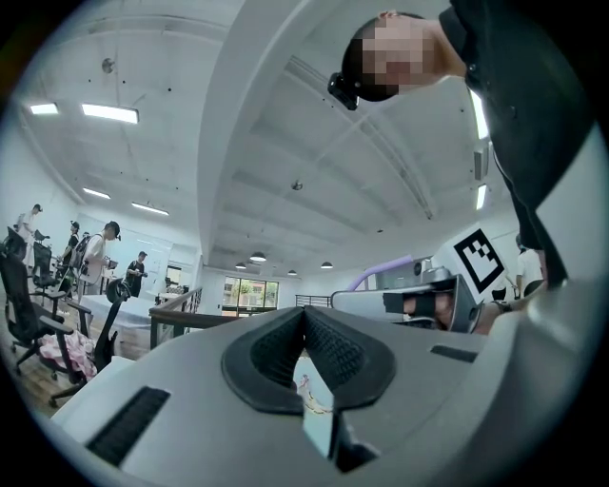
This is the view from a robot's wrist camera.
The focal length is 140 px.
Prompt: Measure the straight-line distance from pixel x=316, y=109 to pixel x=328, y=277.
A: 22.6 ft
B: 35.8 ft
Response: A

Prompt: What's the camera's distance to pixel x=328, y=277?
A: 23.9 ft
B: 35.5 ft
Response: A

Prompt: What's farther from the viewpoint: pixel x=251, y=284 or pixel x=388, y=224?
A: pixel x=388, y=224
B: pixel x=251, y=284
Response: B

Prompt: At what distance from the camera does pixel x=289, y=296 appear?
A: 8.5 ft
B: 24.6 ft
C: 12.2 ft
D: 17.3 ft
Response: B

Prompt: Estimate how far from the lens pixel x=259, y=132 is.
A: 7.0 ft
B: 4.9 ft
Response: A

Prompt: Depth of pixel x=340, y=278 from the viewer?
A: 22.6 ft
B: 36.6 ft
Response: A

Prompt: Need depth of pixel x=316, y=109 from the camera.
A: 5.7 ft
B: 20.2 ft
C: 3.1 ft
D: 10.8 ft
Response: A

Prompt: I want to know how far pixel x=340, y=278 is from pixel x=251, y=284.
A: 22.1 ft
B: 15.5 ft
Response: B

